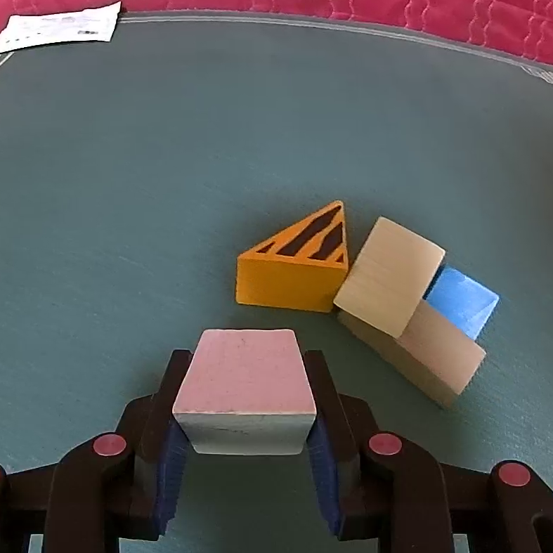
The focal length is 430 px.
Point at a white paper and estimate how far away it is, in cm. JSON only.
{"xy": [56, 28], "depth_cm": 39.7}
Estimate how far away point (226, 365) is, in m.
0.11
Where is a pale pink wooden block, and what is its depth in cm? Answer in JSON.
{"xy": [247, 392], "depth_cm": 9.8}
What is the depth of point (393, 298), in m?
0.16
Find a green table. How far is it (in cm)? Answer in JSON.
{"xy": [38, 248], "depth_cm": 19.3}
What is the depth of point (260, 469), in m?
0.13
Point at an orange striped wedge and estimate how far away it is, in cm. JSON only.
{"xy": [296, 262], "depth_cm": 15.8}
